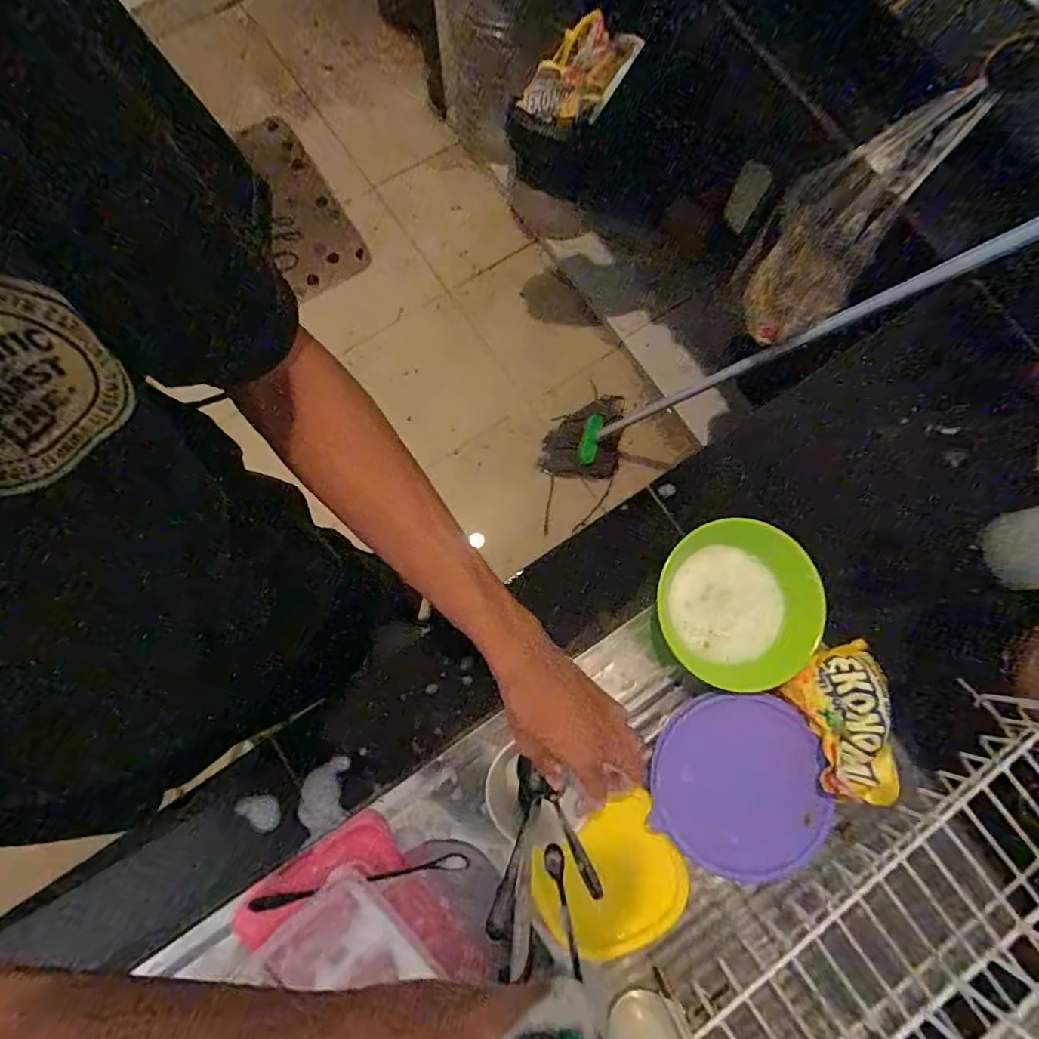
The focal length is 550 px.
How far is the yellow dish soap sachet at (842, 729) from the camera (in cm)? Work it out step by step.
Edge pixels: (816, 652), (889, 807)
Real size: about 15.8 cm
Size in pixels = sqrt((889 - 816)^2 + (807 - 652)^2) = 171 px
Depth = focal length * real size / size in pixels = 550 * 15.8 / 171 = 50.8 cm
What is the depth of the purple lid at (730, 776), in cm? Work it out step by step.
Edge pixels: (742, 694), (742, 884)
Real size: about 17.3 cm
Size in pixels = 884 - 694 = 190 px
Depth = focal length * real size / size in pixels = 550 * 17.3 / 190 = 50.1 cm
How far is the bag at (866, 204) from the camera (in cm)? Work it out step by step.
Edge pixels: (979, 76), (779, 343)
Real size: about 43.3 cm
Size in pixels = sqrt((979 - 779)^2 + (343 - 76)^2) = 334 px
Depth = focal length * real size / size in pixels = 550 * 43.3 / 334 = 71.3 cm
